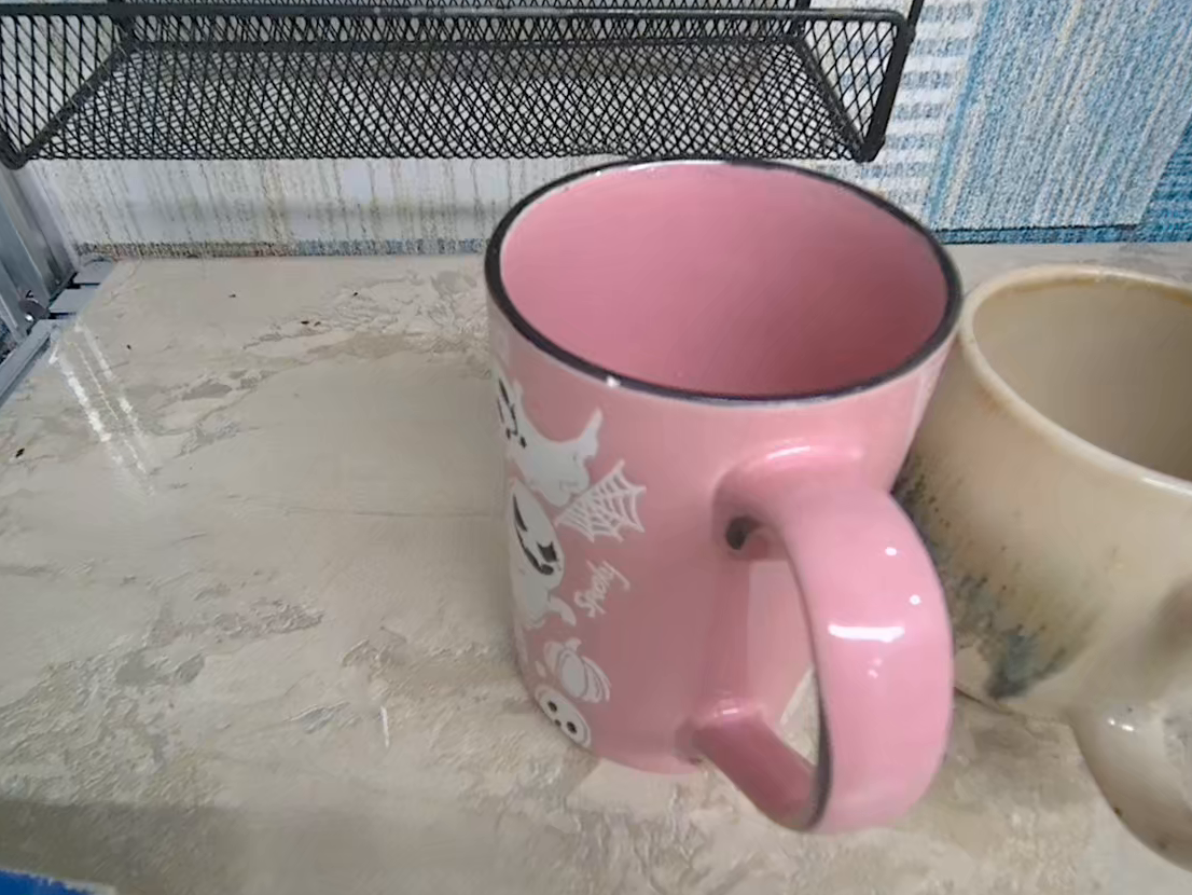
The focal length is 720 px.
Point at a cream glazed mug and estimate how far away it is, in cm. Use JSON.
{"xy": [1103, 529], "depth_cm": 14.3}
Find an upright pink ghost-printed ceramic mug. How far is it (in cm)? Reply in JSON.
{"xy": [634, 573], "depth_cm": 13.5}
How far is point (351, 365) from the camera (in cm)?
32.0
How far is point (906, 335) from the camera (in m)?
0.136
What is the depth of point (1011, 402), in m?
0.151
